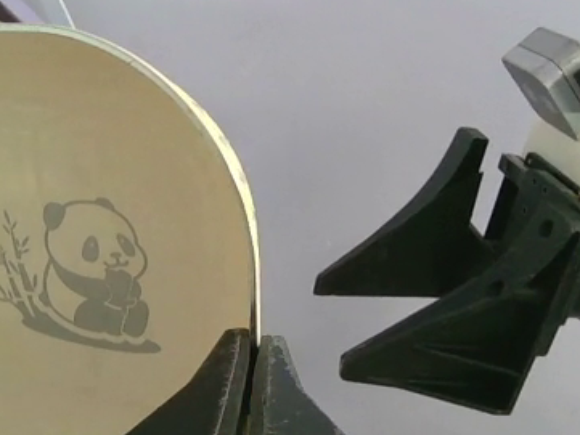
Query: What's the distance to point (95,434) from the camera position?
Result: approx. 18.3 cm
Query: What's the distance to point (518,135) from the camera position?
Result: approx. 56.9 cm
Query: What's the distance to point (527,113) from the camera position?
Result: approx. 56.1 cm
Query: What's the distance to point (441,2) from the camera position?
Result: approx. 53.2 cm
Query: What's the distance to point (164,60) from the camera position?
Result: approx. 56.1 cm
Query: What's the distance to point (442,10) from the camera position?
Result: approx. 53.4 cm
